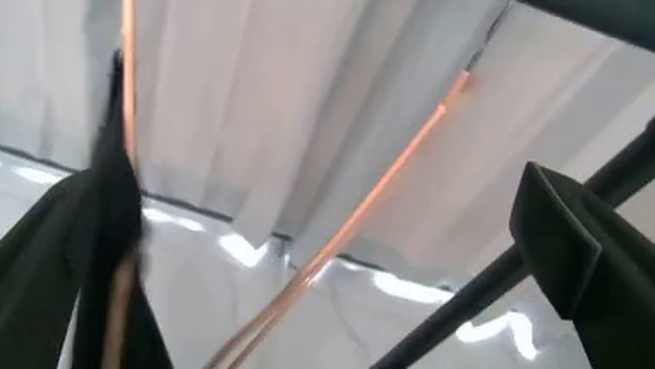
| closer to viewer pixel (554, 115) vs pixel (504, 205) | pixel (554, 115) |
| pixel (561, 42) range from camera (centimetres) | 94 |
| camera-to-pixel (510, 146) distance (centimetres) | 112 |
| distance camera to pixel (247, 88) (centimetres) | 116 |
